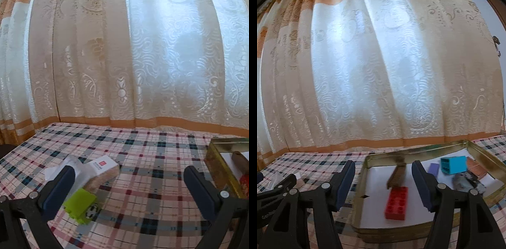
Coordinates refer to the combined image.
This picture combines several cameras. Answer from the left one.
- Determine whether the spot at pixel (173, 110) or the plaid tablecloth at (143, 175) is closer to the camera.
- The plaid tablecloth at (143, 175).
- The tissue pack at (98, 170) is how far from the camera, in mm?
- 211 mm.
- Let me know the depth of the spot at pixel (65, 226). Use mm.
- 129 mm.
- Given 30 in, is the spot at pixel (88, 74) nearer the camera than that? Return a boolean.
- True
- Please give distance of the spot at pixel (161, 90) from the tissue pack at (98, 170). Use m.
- 0.282 m.
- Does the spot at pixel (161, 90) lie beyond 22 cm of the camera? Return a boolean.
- True
